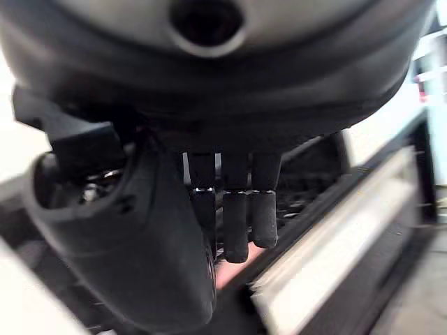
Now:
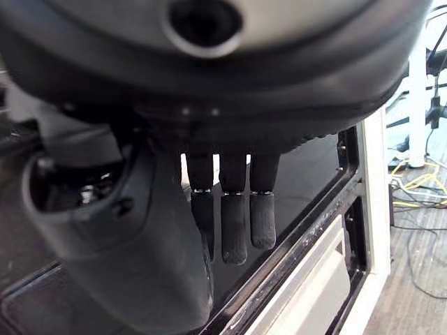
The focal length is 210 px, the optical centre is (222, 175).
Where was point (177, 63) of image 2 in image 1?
on the gripper
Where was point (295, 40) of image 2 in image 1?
on the gripper
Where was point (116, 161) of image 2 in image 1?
on the gripper
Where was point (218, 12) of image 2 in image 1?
on the gripper
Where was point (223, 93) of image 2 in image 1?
on the gripper
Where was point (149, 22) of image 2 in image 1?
on the gripper
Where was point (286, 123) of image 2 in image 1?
on the gripper
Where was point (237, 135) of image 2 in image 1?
on the gripper
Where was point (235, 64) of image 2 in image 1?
on the gripper
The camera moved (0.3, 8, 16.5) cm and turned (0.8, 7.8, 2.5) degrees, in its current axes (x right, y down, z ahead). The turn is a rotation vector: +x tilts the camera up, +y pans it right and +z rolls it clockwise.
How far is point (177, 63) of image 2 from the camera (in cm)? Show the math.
Same point in image 1: it moves with the camera, so can't triangulate
Depth ≈ 4.6 cm
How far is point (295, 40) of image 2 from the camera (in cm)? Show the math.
Same point in image 1: it moves with the camera, so can't triangulate
Depth ≈ 4.3 cm
